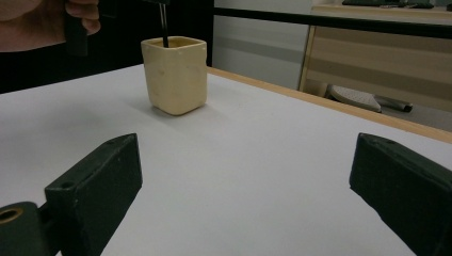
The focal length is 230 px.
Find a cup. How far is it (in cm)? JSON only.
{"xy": [175, 63], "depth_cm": 32.9}
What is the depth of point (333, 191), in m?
0.245
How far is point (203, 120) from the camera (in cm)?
37.3
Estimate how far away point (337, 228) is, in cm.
20.5
